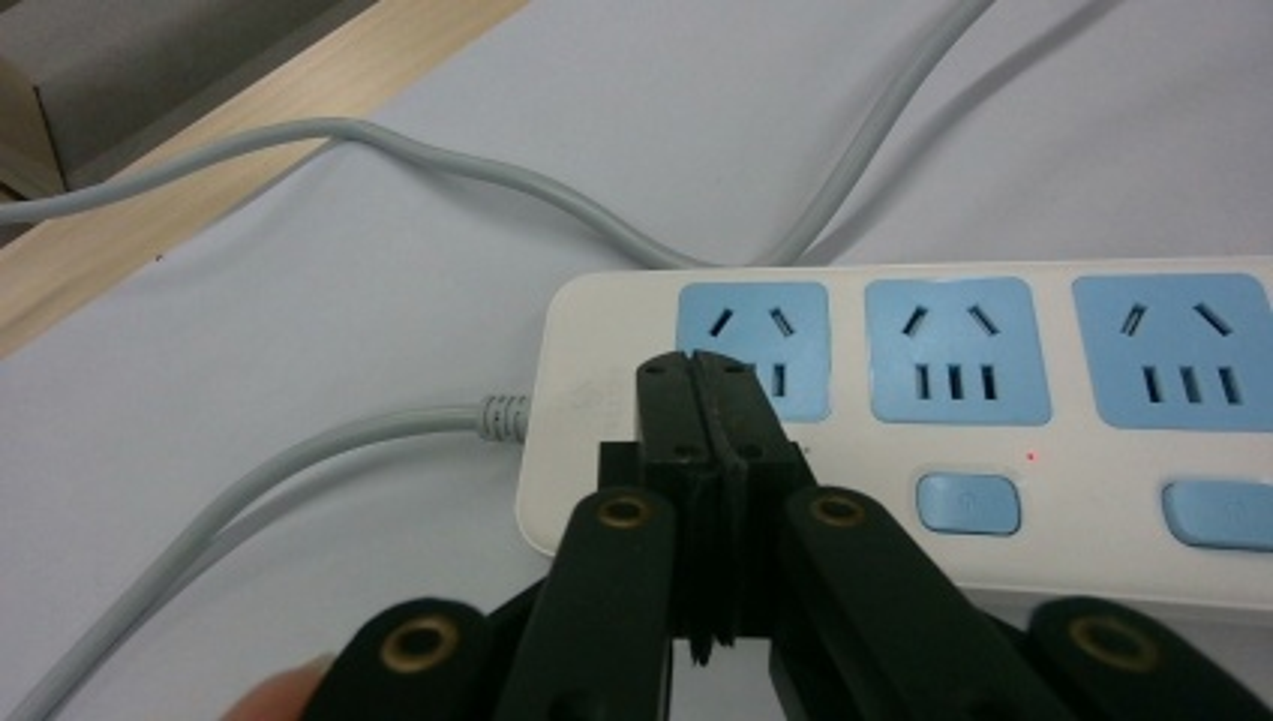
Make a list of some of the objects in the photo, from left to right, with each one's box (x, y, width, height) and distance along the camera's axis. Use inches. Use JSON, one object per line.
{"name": "grey cable", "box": [9, 397, 519, 324], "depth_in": 6.4}
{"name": "white power strip", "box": [516, 258, 757, 367], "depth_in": 5.0}

